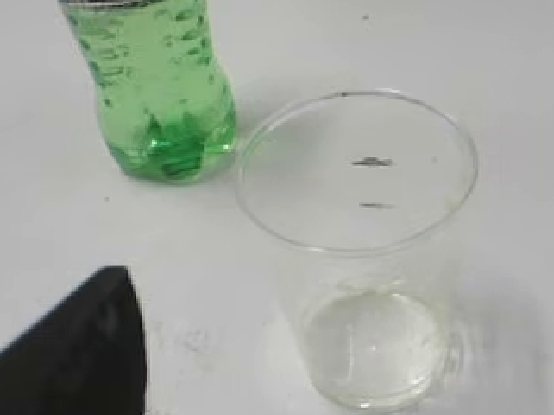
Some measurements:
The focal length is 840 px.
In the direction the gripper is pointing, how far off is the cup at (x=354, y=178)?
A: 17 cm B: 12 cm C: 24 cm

A: 17 cm

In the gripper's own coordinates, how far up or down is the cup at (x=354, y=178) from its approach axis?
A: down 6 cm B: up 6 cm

A: down 6 cm

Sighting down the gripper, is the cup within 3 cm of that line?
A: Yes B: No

B: No

